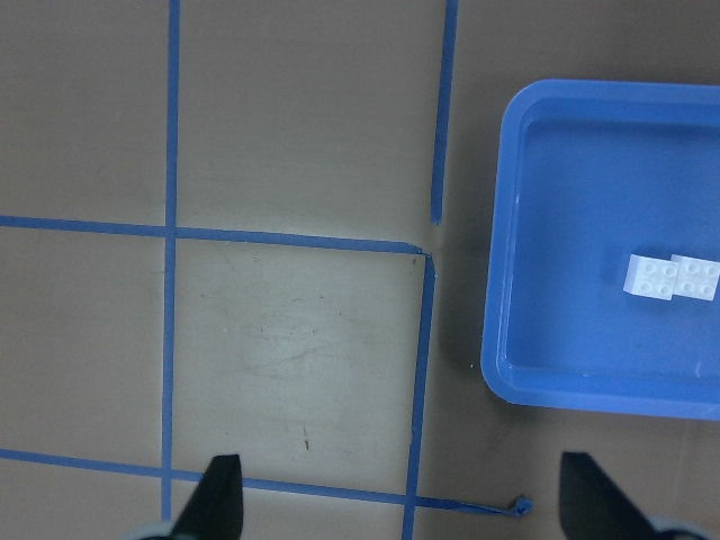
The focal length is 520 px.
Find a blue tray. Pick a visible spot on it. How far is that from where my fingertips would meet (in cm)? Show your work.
Where the fingertips would meet: at (403, 459), depth ~ 16.0 cm
Blue tray: at (609, 168), depth ~ 43.9 cm
Forward = object depth - fingertip depth = 43.9 - 16.0 = 27.9 cm
Right of the fingertips ~ 19.5 cm
Down from the fingertips ~ -14.5 cm
Distance = sqrt(forward**2 + right**2 + down**2) = sqrt(27.9**2 + 19.5**2 + (-14.5)**2) = 37.0 cm
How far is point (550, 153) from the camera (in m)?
0.442
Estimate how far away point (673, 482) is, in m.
0.471
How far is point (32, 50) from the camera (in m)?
0.472
